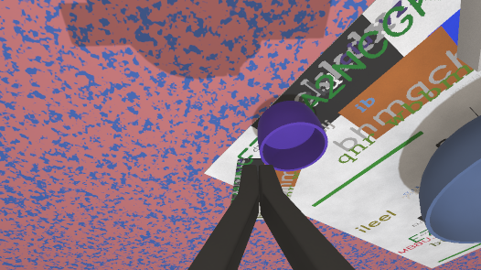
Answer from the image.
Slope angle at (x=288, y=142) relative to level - 0°
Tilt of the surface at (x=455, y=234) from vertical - 9°
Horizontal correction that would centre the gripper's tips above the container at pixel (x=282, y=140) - 4.8 centimeters
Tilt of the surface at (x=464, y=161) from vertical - 9°
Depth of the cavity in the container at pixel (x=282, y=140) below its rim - 1.9 centimeters
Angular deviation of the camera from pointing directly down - 42°
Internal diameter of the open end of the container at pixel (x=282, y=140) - 4.0 centimeters
